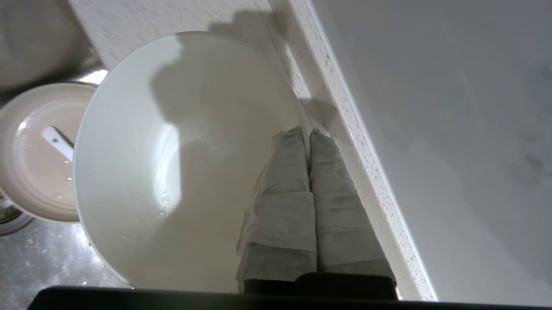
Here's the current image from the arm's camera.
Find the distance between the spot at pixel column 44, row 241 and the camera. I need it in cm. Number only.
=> 42.3
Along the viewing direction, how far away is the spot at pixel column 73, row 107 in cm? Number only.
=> 41.1
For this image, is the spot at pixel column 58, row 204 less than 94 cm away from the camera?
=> yes
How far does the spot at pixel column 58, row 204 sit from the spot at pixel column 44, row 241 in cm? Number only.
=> 6.5
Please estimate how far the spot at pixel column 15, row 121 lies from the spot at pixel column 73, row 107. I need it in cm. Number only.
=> 7.6
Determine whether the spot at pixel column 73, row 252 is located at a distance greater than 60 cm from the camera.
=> no
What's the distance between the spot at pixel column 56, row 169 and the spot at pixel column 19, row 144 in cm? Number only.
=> 5.8
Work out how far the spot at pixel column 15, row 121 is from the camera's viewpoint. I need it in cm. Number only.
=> 39.5
